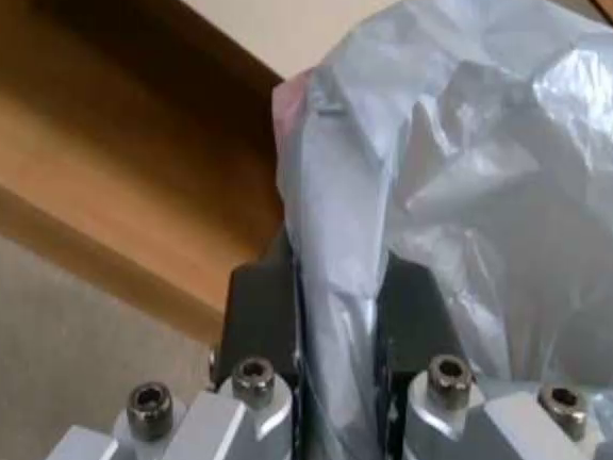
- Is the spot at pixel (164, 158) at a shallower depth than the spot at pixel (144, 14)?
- Yep.
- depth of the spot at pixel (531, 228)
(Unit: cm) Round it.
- 15cm.
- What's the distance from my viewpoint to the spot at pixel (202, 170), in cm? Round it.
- 59cm.
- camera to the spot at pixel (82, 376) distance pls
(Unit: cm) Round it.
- 47cm.
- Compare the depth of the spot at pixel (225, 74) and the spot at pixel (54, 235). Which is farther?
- The spot at pixel (225, 74).
